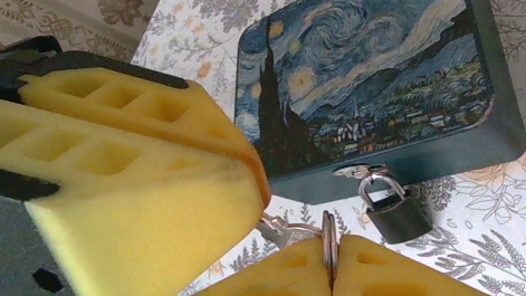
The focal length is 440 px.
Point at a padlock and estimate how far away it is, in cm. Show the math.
Position in the image: (397, 216)
Edges: (373, 221), (408, 195)
Size in pixels = sqrt((408 - 373)^2 + (221 - 195)^2) = 44 px
Physical size ≈ 2.8 cm
Depth = focal length * physical size / size in pixels = 440 * 2.8 / 44 = 28.0 cm
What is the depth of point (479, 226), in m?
0.257
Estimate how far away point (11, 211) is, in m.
0.074
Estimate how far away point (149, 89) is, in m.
0.110
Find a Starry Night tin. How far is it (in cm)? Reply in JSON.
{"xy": [380, 68], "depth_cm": 24.6}
